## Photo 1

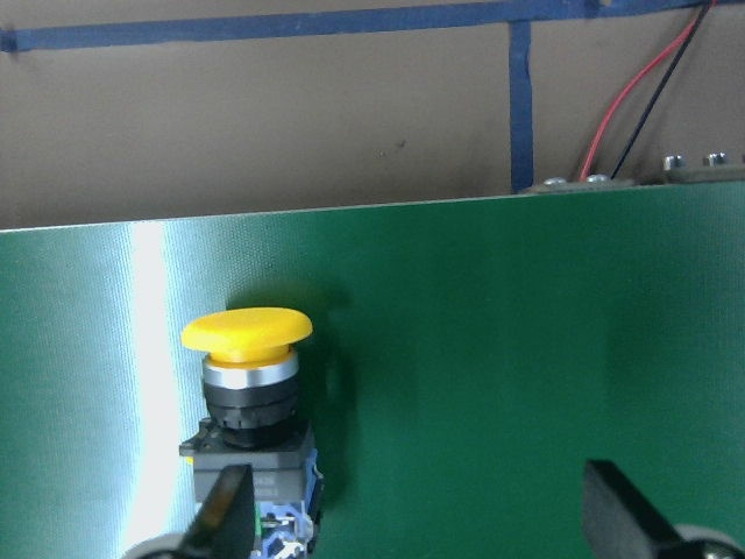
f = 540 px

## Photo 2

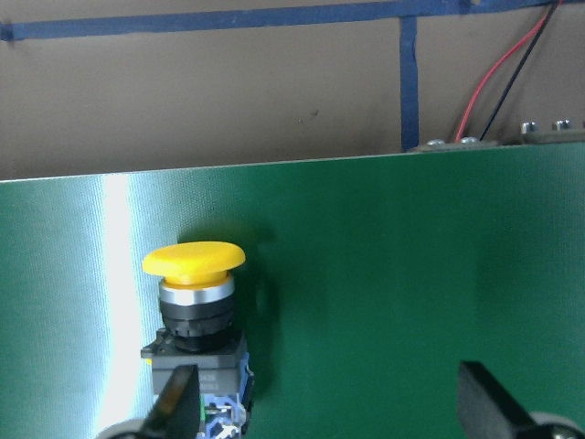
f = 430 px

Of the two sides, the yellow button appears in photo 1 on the left.
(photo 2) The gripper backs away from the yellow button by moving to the right.
